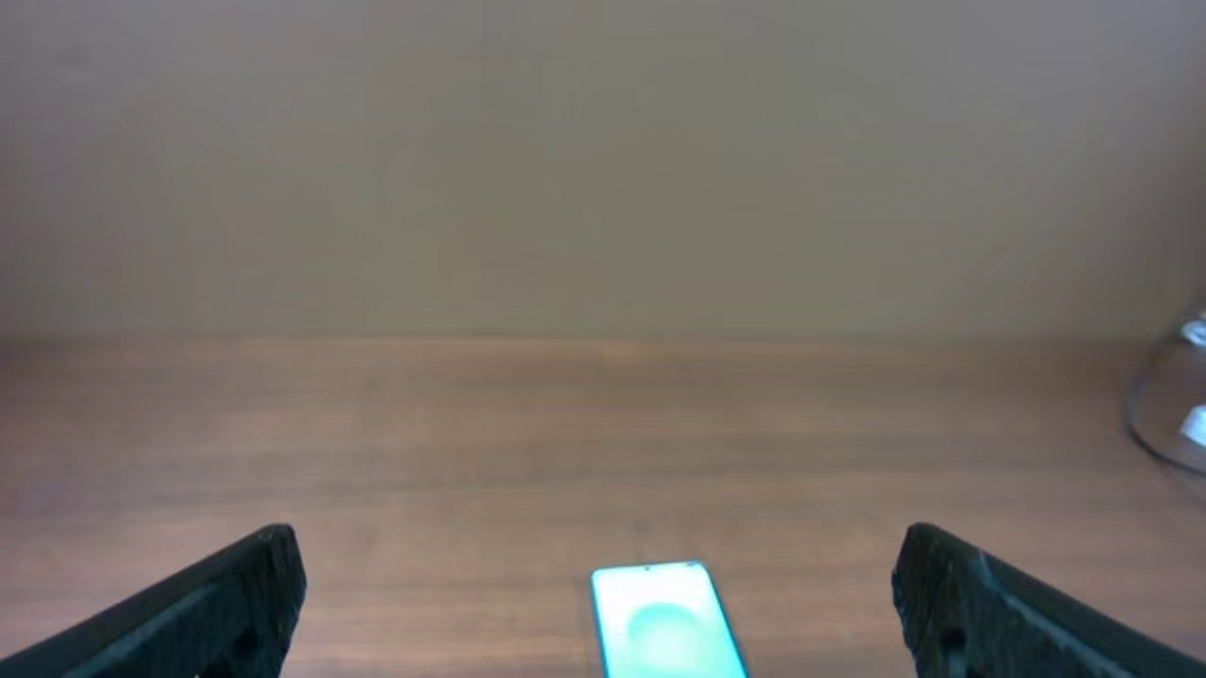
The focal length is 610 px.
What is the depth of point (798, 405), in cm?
54.2
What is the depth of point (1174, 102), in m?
0.611
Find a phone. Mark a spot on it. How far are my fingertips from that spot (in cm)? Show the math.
Where the fingertips would meet: at (598, 556), depth ≈ 9.5 cm
Phone: at (668, 639), depth ≈ 31.3 cm
Ahead = object depth - fingertip depth = 31.3 - 9.5 = 21.8 cm
Right of the fingertips ≈ 3.3 cm
Down from the fingertips ≈ 12.0 cm
Distance = √(ahead² + right² + down²) = √(21.8² + 3.3² + 12.0²) = 25.1 cm
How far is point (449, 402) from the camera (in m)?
0.521
